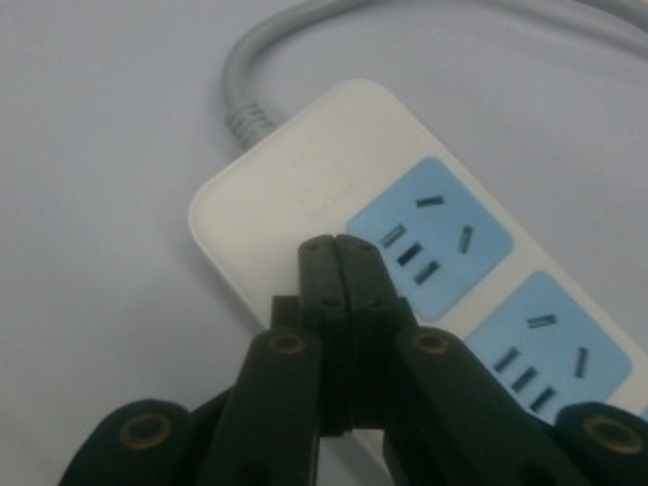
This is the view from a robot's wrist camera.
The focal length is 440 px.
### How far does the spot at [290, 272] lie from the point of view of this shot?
11.3 cm.

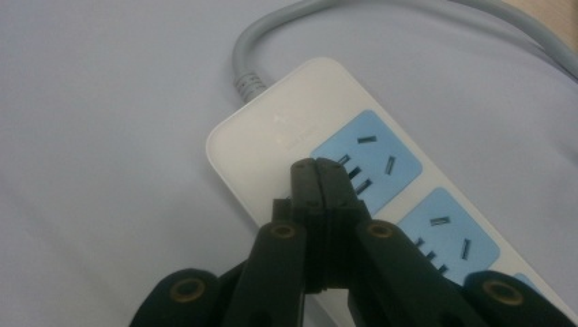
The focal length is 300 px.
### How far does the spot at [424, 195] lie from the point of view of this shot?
11.6 cm.

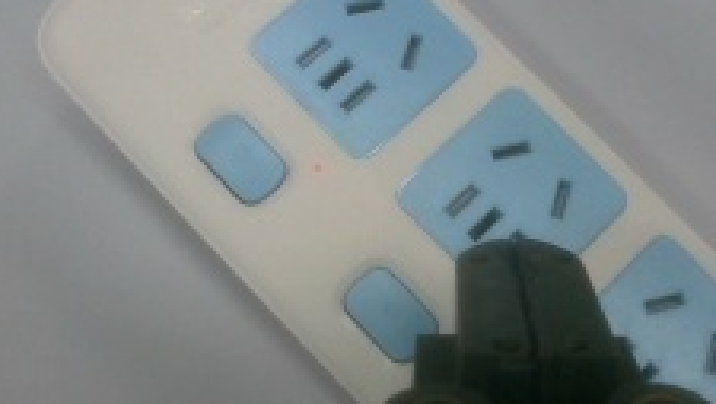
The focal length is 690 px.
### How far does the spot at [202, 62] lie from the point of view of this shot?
14.4 cm.

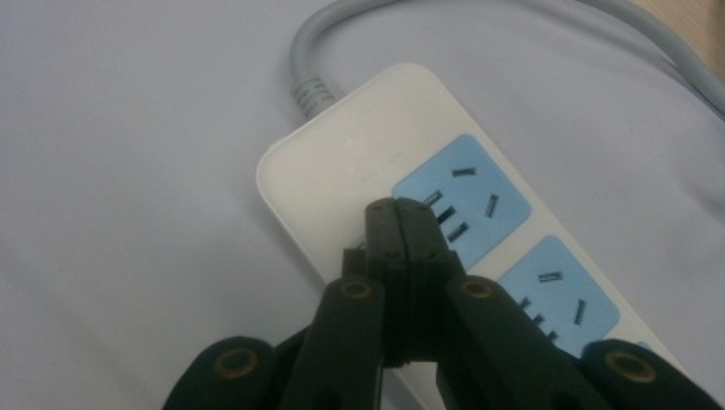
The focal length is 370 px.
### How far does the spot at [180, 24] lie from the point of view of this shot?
15.2 cm.

